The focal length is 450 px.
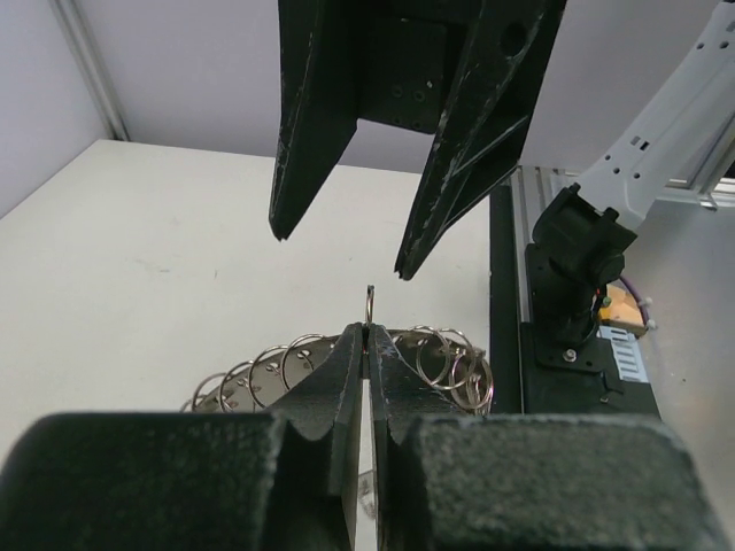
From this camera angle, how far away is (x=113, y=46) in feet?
2.413

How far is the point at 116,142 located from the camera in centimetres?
80.3

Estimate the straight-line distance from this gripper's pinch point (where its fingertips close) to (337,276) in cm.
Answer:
42.8

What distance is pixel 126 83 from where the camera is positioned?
0.778 metres

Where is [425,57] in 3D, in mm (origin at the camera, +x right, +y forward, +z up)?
(22, 177, 89)

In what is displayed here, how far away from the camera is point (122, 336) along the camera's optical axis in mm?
504

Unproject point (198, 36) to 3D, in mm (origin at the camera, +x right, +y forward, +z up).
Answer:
(-270, 700, 387)

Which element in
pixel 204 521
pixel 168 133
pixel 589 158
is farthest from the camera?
pixel 168 133

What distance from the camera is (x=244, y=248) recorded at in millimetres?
610

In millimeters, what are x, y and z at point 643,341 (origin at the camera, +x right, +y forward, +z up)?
(309, 506, -67)

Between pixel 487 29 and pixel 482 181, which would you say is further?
pixel 482 181

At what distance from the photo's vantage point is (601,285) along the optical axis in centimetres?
46.3

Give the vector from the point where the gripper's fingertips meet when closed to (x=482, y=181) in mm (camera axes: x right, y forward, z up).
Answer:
(46, 30, 57)

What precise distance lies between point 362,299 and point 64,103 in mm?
611

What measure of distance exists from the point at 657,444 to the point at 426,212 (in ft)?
0.400

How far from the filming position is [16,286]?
55.6cm

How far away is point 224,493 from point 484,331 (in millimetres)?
510

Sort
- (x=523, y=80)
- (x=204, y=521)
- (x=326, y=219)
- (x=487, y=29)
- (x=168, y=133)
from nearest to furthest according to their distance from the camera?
(x=204, y=521) → (x=487, y=29) → (x=523, y=80) → (x=326, y=219) → (x=168, y=133)

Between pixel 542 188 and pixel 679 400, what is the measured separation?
1.243 feet

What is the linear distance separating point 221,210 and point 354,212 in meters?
0.198

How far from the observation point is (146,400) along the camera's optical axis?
17.69 inches

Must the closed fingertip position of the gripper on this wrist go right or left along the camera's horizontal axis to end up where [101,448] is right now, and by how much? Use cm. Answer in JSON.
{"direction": "left", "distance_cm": 1.8}

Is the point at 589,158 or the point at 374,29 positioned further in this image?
the point at 589,158

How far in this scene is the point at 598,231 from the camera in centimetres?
42.5

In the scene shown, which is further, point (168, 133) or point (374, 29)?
point (168, 133)

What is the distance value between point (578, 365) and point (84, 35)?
2.868 ft

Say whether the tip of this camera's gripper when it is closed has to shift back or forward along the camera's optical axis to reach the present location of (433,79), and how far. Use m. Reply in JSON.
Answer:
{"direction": "forward", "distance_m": 0.033}
